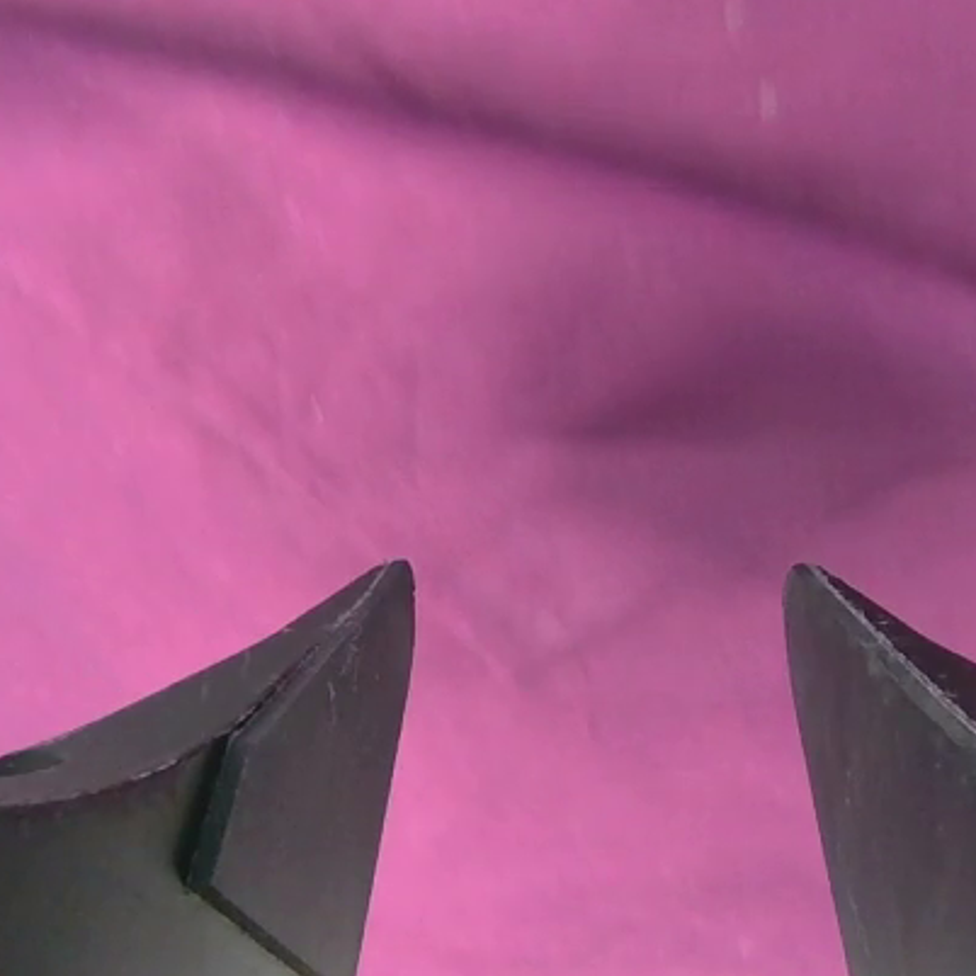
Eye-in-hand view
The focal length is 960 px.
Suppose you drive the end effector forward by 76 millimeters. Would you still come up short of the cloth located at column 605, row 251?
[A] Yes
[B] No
[B] No
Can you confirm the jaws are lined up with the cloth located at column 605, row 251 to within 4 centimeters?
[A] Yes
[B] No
[A] Yes
